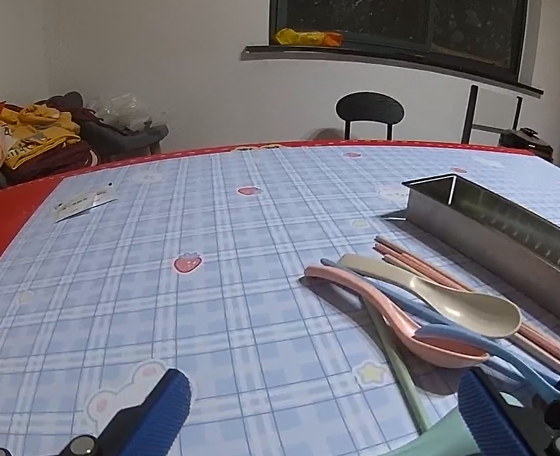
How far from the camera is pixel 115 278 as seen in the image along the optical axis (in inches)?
10.79

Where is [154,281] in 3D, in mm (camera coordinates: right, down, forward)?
(-102, 40, 270)

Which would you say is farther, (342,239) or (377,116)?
(377,116)

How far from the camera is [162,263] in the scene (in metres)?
0.291

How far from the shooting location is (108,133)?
2.916 ft

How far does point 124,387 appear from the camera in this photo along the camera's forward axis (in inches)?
7.00

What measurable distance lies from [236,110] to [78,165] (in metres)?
0.694

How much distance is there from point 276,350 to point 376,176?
345 mm

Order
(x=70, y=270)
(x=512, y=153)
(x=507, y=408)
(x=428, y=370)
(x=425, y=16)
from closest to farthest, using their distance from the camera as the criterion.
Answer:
(x=507, y=408), (x=428, y=370), (x=70, y=270), (x=512, y=153), (x=425, y=16)

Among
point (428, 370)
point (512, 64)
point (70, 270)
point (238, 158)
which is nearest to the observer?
point (428, 370)

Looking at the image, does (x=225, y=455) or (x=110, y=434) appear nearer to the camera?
(x=110, y=434)

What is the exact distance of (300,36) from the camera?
1.178m

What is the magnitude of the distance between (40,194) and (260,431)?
0.524 m

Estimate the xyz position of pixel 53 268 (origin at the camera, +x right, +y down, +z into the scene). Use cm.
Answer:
(-22.3, 3.0, 28.9)

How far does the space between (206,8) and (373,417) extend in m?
1.327

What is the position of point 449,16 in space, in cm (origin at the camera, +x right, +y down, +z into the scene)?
(77.0, -107.9, 135.3)

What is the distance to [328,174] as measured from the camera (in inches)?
18.89

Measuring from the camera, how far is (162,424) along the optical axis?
0.281ft

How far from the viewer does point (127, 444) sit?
0.067 m

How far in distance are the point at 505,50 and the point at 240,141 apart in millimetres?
1523

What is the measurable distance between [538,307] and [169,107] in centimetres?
126.7

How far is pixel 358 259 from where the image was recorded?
0.849ft

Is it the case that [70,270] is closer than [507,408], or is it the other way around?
[507,408]
